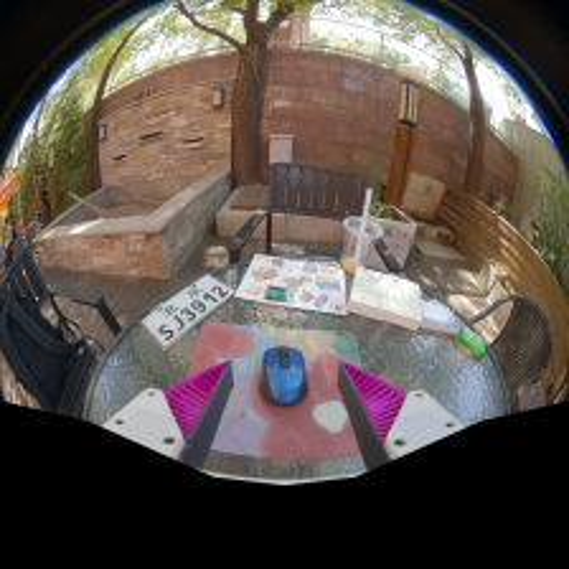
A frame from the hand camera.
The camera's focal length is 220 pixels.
quick q: point (130, 153) under 100 cm from the cam?
No.
nearer the camera? point (397, 438) or point (356, 280)
Answer in a sentence.
I'd say point (397, 438).
Distance of point (394, 209) from the lens, in cm? A rough figure will do. Answer in a sentence.
Point (394, 209) sits about 175 cm away.
What's the depth to point (227, 321), in cm? A rough figure will do. Tell me briefly.
Around 36 cm.
Compute the norm of the vector from point (227, 321) to point (397, 438). Measure in cm. A rough figure will do. Tell me briefly.
Straight line: 33 cm.
Give me the depth of point (118, 245). Measure in cm. A rough figure will do. Answer in a sentence.
Its depth is about 136 cm.
How far away from the viewer does point (280, 349) sit, in cm? A rough figure will do. Answer in a sentence.
It's 30 cm away.
